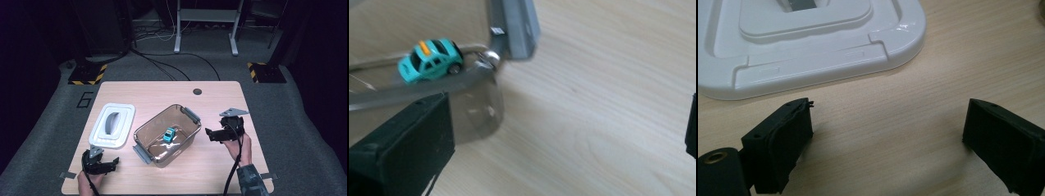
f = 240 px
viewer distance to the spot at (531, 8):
17.5 cm
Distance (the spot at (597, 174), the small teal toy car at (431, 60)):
20.1 cm
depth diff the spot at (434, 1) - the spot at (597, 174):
12.7 cm
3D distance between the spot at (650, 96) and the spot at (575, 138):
9.9 cm
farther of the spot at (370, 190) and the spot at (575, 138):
the spot at (575, 138)
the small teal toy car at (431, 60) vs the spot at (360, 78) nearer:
the small teal toy car at (431, 60)
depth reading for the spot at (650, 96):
25.9 cm
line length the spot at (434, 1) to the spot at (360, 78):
14.2 cm
